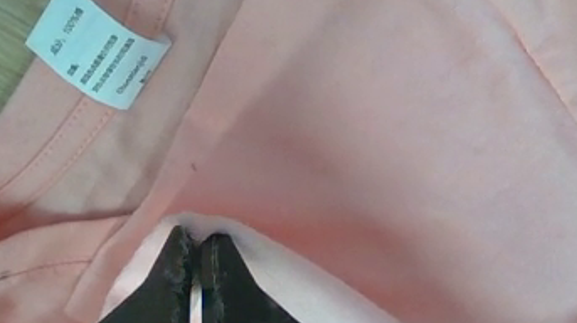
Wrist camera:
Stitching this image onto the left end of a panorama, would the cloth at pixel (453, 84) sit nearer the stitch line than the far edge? yes
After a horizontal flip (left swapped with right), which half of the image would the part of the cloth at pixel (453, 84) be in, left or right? left
